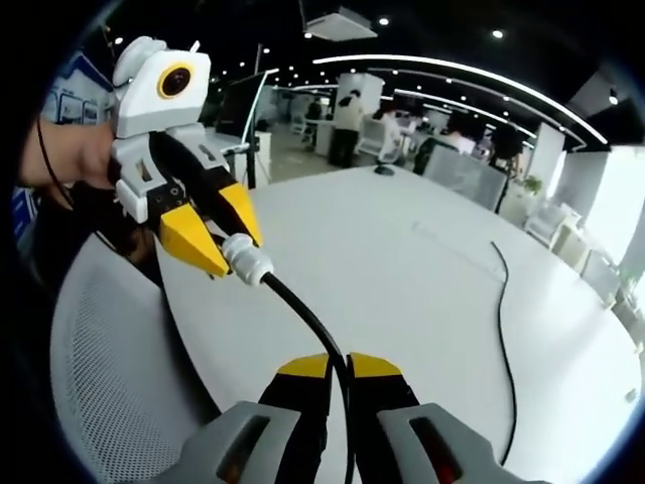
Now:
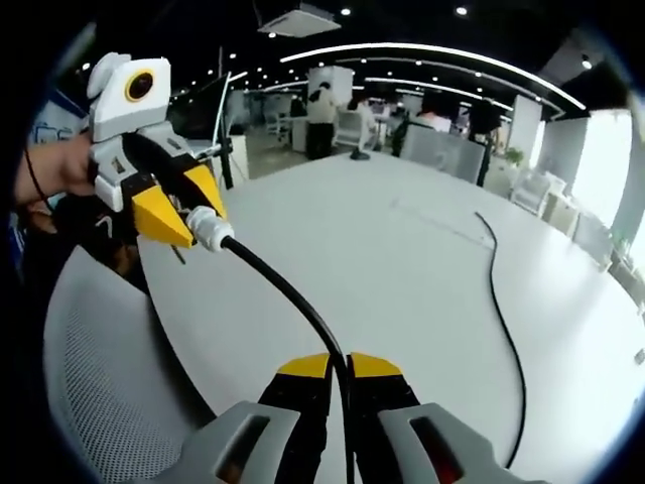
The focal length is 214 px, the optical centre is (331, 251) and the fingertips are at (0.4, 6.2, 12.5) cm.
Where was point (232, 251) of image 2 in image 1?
[268, 285]
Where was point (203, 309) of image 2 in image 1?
[219, 312]
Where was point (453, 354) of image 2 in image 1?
[454, 379]
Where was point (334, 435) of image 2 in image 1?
[333, 435]
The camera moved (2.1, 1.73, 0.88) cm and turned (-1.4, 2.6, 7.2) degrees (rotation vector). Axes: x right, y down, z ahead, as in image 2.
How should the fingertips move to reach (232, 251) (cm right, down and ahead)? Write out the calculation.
In image 1: (268, 285)
Lens distortion: too large to triangulate
Estimated depth ≈ 10.6 cm
Right of the camera ≈ -5.3 cm
Down from the camera ≈ 0.0 cm
From the fingertips = (right, down, depth) - fingertips = (-5.3, 0.0, 10.6) - (0.4, 6.2, 12.5) = (-5.7, -6.2, -1.9) cm
Is that point where the fingertips would close? no
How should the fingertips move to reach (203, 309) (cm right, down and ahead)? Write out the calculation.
In image 1: (219, 312)
Lens distortion: too large to triangulate
Estimated depth ≈ 26.5 cm
Right of the camera ≈ -18.9 cm
Down from the camera ≈ 8.5 cm
From the fingertips = (right, down, depth) - fingertips = (-18.9, 8.5, 26.5) - (0.4, 6.2, 12.5) = (-19.3, 2.3, 14.0) cm
Is that point where the fingertips would close? no
